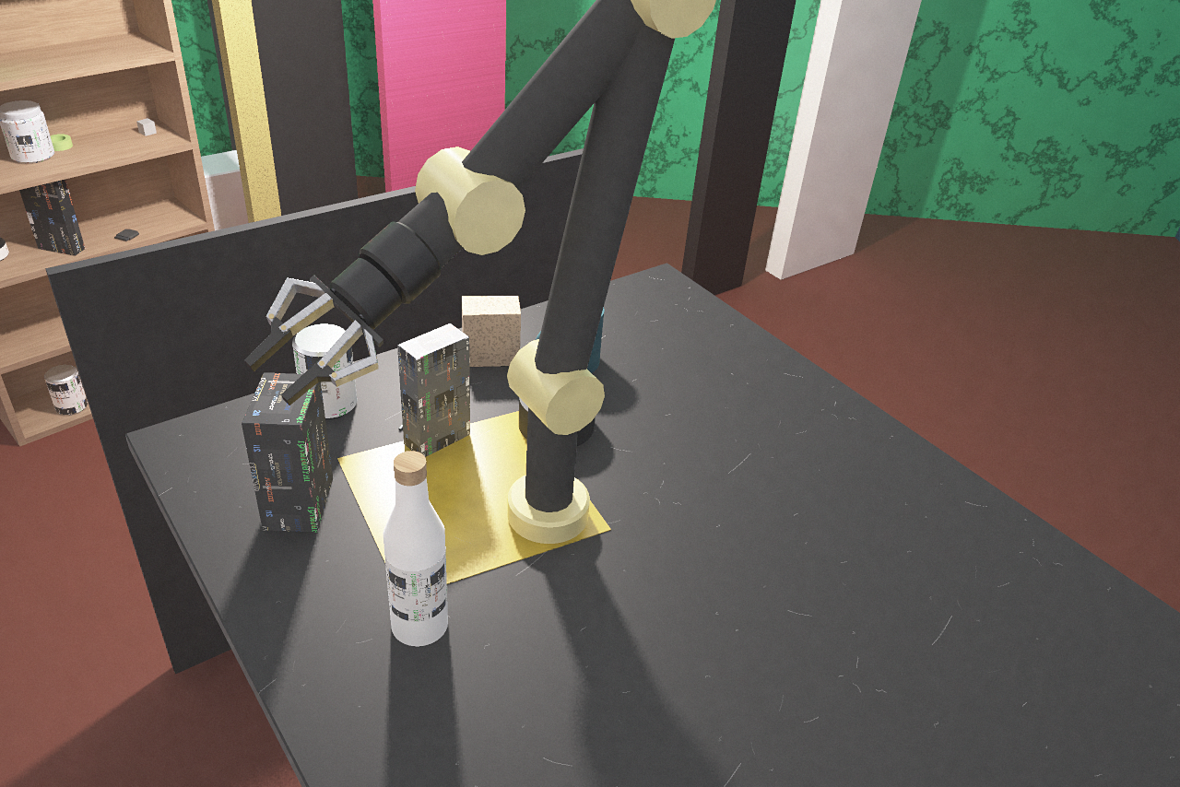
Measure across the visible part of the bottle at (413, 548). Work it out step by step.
True size ≈ 5.7 cm
Opposite edges: (385, 549), (444, 547)
Apparent size = √((444 − 385)² + (549 − 547)²) = 59 px
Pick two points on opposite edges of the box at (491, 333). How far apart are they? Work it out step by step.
True size ≈ 10.3 cm
Opposite edges: (491, 296), (491, 366)
Apparent size = 366 − 296 = 70 px
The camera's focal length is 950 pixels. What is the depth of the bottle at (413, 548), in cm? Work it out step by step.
Distance from the camera = focal length × true size ÷ apparent size = 950 × 5.7 ÷ 59 = 91.8 cm
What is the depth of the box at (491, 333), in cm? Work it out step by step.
Distance from the camera = focal length × true size ÷ apparent size = 950 × 10.3 ÷ 70 = 139.8 cm
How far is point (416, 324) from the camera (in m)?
1.724
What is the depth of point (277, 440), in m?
1.022
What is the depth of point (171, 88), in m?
2.198
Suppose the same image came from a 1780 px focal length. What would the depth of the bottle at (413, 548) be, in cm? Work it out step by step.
Distance from the camera = focal length × true size ÷ apparent size = 1780 × 5.7 ÷ 59 = 172.0 cm
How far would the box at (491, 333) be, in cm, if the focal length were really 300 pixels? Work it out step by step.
Distance from the camera = focal length × true size ÷ apparent size = 300 × 10.3 ÷ 70 = 44.1 cm
